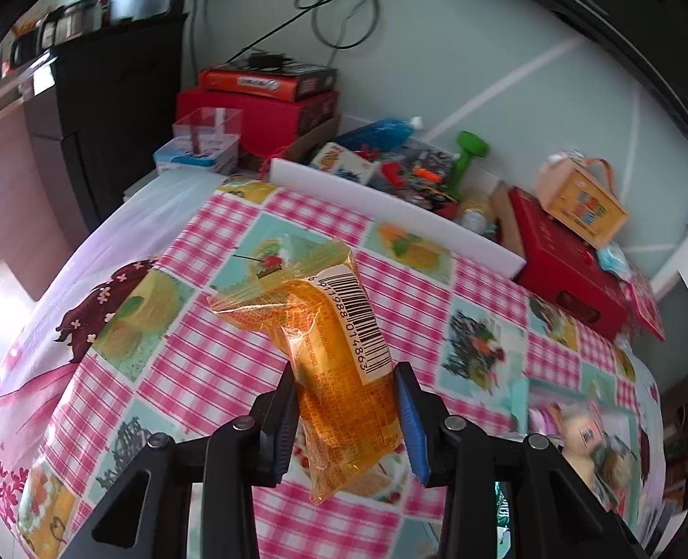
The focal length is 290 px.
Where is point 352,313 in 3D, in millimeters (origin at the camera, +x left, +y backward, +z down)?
(-3, -106, 13)

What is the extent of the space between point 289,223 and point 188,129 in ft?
0.933

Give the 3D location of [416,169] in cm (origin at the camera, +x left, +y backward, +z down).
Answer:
(-14.7, -54.6, -22.7)

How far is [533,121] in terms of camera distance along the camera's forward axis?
457 mm

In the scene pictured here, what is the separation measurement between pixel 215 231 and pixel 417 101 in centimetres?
51.2

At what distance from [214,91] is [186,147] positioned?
148mm

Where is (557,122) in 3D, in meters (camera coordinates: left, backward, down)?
(-0.465, -0.430, -0.355)

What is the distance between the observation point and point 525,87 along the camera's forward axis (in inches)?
16.34

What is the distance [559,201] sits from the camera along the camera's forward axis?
0.465m

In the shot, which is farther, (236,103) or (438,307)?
(236,103)

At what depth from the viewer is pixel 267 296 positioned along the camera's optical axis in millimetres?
109

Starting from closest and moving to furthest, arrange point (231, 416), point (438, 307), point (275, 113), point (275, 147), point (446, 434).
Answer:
point (446, 434) < point (231, 416) < point (438, 307) < point (275, 113) < point (275, 147)

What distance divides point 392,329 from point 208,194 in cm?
30.1

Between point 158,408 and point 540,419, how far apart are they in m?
0.360

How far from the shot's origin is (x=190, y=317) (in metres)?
0.247

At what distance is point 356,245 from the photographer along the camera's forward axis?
0.336 metres

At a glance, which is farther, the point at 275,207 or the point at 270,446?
the point at 275,207

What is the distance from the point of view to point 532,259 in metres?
0.414

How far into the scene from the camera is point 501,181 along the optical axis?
0.578 meters

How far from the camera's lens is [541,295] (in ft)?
1.422

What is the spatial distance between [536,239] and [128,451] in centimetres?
62.2

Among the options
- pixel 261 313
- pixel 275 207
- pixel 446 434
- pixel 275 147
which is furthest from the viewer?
pixel 275 147

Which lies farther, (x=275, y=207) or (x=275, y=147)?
(x=275, y=147)
